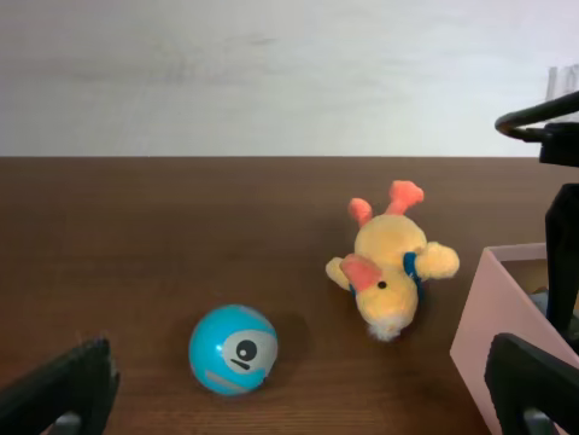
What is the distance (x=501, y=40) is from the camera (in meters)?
0.538

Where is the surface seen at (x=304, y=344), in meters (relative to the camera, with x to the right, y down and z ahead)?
(0.012, 0.100, 0.307)

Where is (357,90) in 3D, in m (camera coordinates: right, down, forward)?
(0.100, -0.187, 0.571)

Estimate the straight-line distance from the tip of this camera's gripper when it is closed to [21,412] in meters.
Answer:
0.056

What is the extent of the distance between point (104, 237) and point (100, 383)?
14.85 inches

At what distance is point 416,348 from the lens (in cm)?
30.3

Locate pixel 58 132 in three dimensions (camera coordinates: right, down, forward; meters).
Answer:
(-0.345, -0.127, 0.597)

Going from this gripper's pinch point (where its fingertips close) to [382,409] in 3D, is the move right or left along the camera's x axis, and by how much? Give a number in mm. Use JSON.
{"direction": "right", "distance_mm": 60}

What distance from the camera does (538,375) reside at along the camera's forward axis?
7.3 centimetres

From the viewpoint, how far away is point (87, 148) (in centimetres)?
61.0

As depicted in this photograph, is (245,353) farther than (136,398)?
No

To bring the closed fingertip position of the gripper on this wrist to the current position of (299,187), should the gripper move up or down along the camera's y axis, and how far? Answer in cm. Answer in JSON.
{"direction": "up", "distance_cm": 7.4}

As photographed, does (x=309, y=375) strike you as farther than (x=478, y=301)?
Yes

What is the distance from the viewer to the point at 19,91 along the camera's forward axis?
56.7 cm

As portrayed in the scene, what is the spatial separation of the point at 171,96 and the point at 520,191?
512mm

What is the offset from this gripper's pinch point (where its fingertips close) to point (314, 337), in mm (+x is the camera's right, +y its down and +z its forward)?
(17, 62, 218)

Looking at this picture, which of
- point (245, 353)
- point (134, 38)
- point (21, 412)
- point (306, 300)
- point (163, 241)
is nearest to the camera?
point (21, 412)

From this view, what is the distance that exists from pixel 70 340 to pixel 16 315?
0.062 meters

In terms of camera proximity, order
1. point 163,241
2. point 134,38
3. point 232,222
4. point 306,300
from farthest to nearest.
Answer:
point 134,38, point 232,222, point 163,241, point 306,300

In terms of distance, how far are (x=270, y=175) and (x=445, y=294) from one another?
0.299 meters

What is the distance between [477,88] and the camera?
0.571m

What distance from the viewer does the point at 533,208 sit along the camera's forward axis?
48.9 cm

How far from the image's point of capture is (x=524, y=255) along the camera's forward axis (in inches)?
9.13

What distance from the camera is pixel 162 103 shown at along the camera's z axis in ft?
1.895

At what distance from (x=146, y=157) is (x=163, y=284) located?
30.9 cm

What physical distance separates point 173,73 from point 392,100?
0.319 metres

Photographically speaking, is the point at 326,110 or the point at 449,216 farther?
the point at 326,110
